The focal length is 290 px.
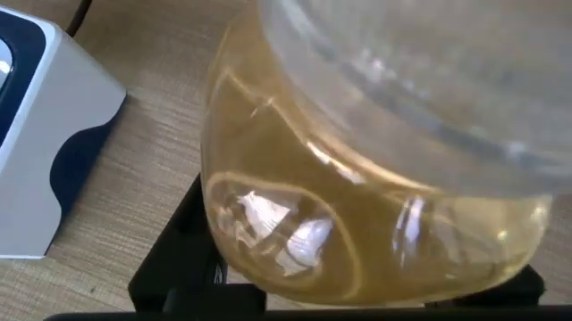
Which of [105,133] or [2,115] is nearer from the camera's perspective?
[2,115]

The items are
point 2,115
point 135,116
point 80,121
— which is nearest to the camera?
point 2,115

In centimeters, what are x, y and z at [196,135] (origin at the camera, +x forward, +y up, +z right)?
(19.5, 1.6, -6.0)

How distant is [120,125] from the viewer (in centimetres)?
19.1

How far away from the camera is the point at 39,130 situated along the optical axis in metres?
0.129

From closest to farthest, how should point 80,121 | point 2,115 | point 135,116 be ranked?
point 2,115 → point 80,121 → point 135,116

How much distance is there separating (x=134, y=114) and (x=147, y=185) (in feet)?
0.164

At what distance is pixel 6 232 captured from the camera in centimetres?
12.9

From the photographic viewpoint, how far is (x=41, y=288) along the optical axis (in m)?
0.163

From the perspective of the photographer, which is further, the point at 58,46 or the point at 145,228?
the point at 145,228

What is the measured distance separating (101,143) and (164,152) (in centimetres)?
3.6

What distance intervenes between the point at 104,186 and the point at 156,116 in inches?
2.19

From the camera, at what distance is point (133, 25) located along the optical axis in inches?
8.35

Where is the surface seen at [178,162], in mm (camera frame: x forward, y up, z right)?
(189, -3, -70)

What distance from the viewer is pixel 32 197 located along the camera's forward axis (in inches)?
5.33

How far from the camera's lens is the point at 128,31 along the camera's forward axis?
8.27 inches

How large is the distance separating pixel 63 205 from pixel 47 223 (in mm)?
11

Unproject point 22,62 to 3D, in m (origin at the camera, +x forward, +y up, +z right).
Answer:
(0.122, 0.040, -0.111)

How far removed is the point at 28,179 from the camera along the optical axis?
13.0 centimetres

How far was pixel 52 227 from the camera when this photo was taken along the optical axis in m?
0.155

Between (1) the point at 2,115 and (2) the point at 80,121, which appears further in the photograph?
(2) the point at 80,121

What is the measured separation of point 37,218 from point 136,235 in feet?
0.162
